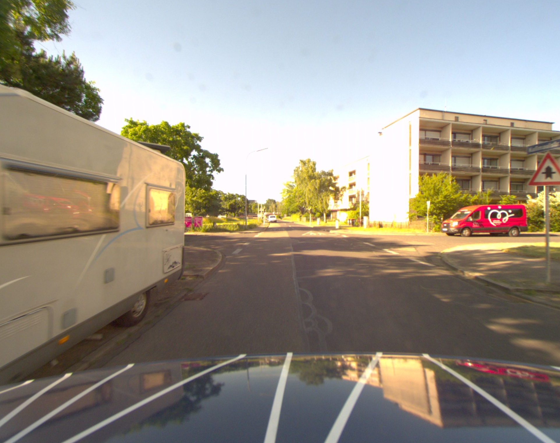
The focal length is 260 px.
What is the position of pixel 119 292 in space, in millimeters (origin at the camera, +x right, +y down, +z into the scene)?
(-1990, 879, 3392)

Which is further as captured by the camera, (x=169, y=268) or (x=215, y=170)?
(x=215, y=170)

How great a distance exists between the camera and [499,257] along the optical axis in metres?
9.85

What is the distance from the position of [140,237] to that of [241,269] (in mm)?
5124

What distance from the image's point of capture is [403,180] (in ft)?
98.8

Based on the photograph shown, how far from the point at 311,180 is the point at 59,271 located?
45.7 m

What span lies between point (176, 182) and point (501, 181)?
130ft

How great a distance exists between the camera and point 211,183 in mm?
30632

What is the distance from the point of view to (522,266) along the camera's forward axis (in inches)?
322

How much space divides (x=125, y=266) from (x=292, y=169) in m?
50.9

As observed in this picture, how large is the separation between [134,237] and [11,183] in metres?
1.73

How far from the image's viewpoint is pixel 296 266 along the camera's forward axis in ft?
28.4

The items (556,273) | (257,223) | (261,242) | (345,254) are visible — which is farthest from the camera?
(257,223)

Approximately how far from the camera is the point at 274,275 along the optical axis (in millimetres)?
7568

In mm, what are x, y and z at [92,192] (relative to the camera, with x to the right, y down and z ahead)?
(-1975, -307, 2886)

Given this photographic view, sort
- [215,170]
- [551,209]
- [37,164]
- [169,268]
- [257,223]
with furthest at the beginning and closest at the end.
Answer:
[257,223] → [215,170] → [551,209] → [169,268] → [37,164]

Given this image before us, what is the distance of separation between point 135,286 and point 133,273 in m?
0.20

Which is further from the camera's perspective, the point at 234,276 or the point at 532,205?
the point at 532,205

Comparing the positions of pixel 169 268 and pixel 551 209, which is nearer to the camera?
pixel 169 268

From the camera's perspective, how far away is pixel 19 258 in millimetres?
2145

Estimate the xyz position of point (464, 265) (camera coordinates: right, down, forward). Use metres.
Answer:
(6.41, 1.50, 8.89)

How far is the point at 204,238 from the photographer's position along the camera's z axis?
18879 millimetres

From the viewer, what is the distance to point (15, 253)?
215 cm
